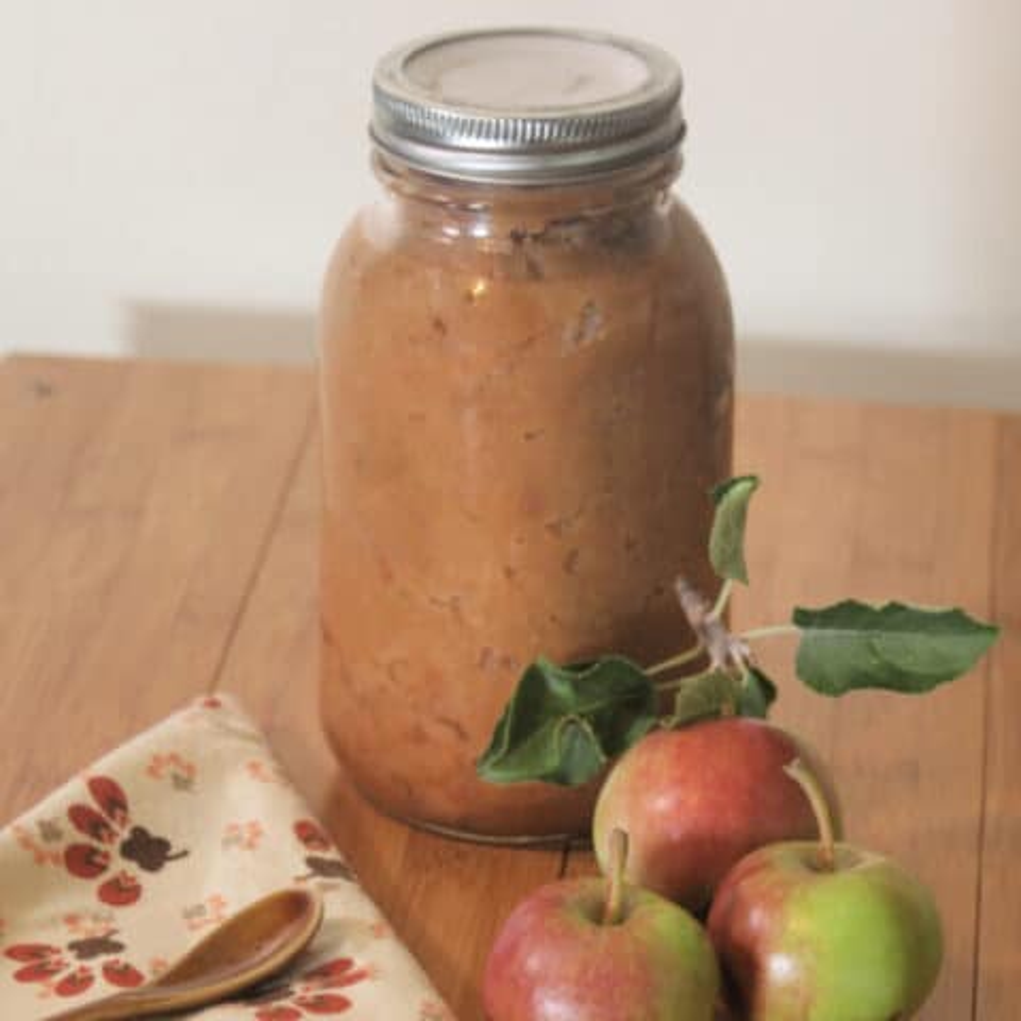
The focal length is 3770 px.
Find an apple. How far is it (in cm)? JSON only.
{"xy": [700, 805], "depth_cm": 85.6}
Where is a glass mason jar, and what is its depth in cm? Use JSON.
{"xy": [513, 407], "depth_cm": 87.4}
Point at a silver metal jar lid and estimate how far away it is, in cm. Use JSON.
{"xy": [526, 105], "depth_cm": 86.4}
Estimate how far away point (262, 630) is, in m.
1.031
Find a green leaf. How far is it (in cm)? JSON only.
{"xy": [885, 647], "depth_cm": 86.4}
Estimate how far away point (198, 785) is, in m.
0.940
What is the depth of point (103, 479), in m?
1.112
